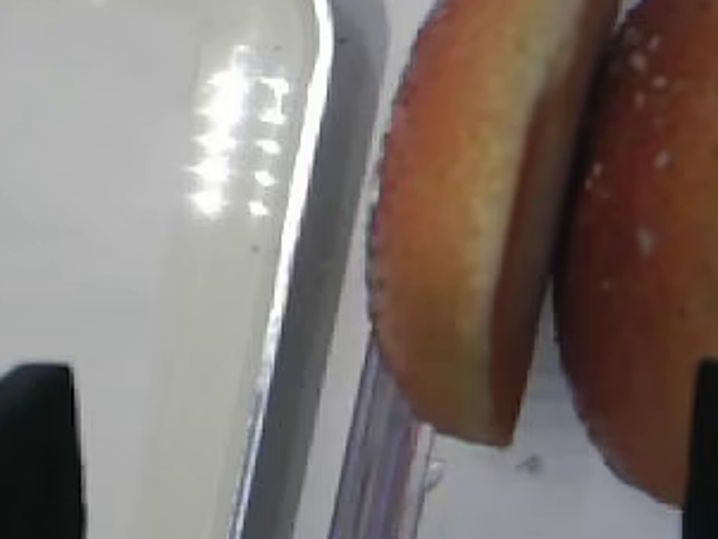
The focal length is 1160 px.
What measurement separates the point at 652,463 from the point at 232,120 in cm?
12.4

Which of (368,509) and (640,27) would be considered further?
(368,509)

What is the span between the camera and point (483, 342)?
15.9 centimetres

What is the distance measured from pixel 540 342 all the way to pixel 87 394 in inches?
4.03

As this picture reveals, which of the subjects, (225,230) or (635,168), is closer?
(635,168)

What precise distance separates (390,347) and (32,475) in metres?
0.076

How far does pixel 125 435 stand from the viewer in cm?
26.7

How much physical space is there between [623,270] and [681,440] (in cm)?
2.5

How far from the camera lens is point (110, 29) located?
255 mm

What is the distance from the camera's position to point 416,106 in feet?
0.534

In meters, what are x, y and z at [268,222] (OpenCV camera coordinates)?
(-0.020, -0.010, 0.256)

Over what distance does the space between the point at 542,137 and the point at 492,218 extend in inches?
0.54

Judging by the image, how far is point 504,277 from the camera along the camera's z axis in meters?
0.157

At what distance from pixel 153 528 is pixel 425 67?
14.7 centimetres

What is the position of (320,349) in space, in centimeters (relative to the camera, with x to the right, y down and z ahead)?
(-0.8, 1.8, 25.9)

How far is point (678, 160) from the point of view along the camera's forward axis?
15.9cm

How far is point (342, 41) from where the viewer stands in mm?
247

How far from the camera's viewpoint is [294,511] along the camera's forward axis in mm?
265

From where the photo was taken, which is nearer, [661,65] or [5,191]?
[661,65]

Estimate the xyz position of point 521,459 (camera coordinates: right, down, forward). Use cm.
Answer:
(3.5, 4.1, 25.4)

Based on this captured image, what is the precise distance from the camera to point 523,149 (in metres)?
0.150
